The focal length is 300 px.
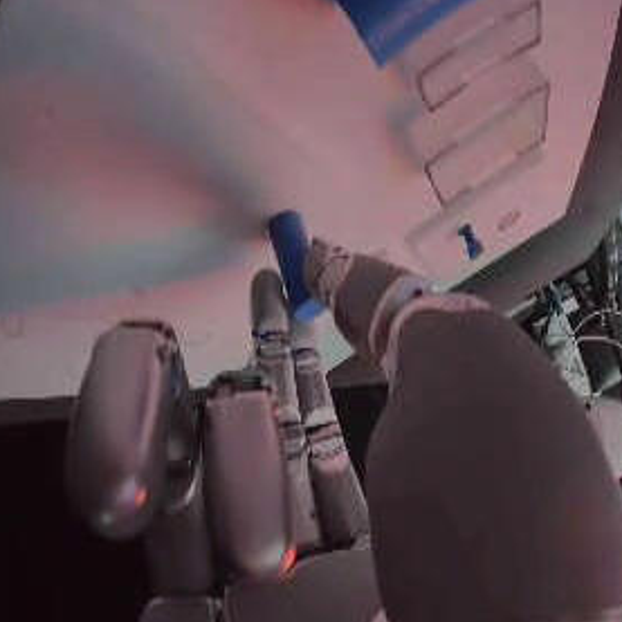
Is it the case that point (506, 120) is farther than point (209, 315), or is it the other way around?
point (209, 315)

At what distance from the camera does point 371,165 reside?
0.466 feet

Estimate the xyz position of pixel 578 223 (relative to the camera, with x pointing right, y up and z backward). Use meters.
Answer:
(0.359, 0.116, -0.306)

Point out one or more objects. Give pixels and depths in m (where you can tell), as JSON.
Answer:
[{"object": "board", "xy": [115, 167]}, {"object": "peg", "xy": [288, 252], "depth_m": 0.127}]

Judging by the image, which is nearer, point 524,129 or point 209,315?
point 524,129

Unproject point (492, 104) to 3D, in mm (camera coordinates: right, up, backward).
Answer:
(72, 74, -104)

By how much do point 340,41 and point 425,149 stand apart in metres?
0.05

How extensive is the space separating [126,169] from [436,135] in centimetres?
12.1

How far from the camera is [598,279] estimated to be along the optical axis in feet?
1.78

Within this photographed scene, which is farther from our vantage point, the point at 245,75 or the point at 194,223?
the point at 194,223

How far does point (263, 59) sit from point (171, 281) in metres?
0.10

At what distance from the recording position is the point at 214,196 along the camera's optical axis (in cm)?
12.6

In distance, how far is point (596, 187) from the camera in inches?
9.10

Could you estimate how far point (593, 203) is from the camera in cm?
26.4

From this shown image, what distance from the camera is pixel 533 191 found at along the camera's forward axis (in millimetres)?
201

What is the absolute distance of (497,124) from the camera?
113 mm

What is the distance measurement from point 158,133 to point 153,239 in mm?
44

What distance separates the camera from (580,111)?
0.432 feet
